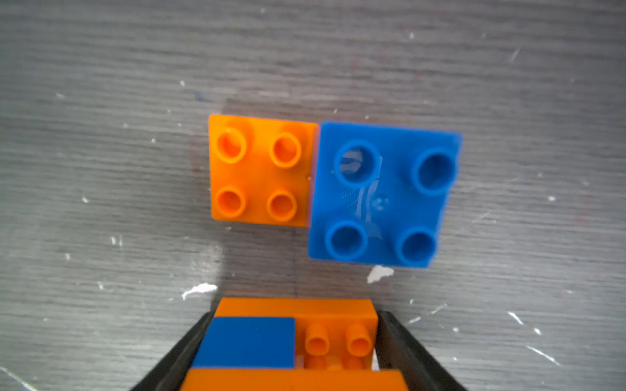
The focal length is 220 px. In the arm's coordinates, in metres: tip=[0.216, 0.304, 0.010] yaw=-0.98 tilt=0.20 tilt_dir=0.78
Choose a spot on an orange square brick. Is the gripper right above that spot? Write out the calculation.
Orange square brick: at (259, 150)
Spot straight below the gripper: (304, 321)
Error right in the picture ≈ -0.013 m
Error up in the picture ≈ 0.069 m
Picture right, in the arm's axes = (cos(yaw), sin(yaw)) = (cos(-0.98), sin(-0.98)) = (0.557, -0.830)
Picture up, in the arm's axes = (-sin(yaw), cos(yaw)) = (0.830, 0.557)
Move = error right × picture right + error up × picture up = -0.013 × (0.557, -0.830) + 0.069 × (0.830, 0.557) = (0.050, 0.049) m
New position = tip + move = (0.216, 0.304) + (0.050, 0.049) = (0.266, 0.353) m
Distance to move = √(0.050² + 0.049²) = 0.070 m
Lined up (within 0.02 m)? 0.070 ≥ 0.02, so no
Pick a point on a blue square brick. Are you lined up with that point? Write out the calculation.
Blue square brick: at (242, 342)
Spot straight below the gripper: (304, 321)
Error right in the picture ≈ -0.020 m
Error up in the picture ≈ 0.009 m (measured in the arm's xy plane; from this camera angle, the point appears below the landing spot)
Picture right, in the arm's axes = (cos(yaw), sin(yaw)) = (cos(-0.98), sin(-0.98)) = (0.557, -0.830)
Picture up, in the arm's axes = (-sin(yaw), cos(yaw)) = (0.830, 0.557)
Move = error right × picture right + error up × picture up = -0.020 × (0.557, -0.830) + 0.009 × (0.830, 0.557) = (-0.004, 0.022) m
New position = tip + move = (0.216, 0.304) + (-0.004, 0.022) = (0.212, 0.326) m
Distance to move = √((-0.004)² + 0.022²) = 0.022 m
Lined up (within 0.02 m)? 0.022 ≥ 0.02, so no
